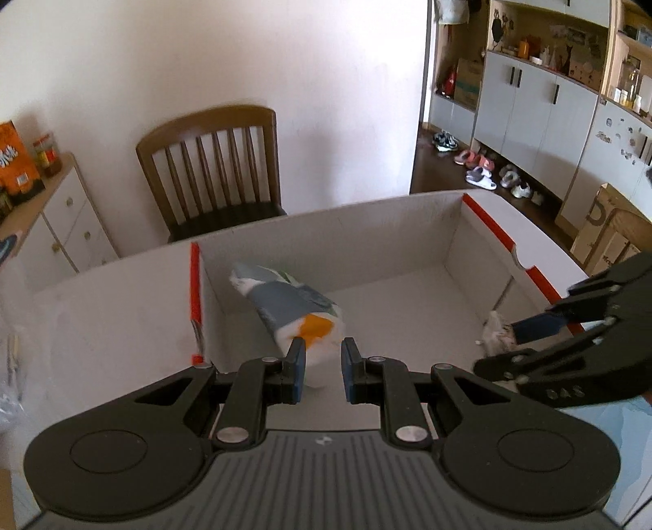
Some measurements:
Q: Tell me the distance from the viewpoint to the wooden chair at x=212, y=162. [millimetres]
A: around 956 millimetres
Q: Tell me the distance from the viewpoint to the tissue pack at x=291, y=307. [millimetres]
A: around 225 millimetres
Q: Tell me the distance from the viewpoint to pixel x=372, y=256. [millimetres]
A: around 330 millimetres
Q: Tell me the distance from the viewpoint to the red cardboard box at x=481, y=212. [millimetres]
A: around 281 millimetres
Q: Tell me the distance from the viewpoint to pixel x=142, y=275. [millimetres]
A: around 376 millimetres
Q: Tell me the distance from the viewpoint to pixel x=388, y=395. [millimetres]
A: around 77 millimetres
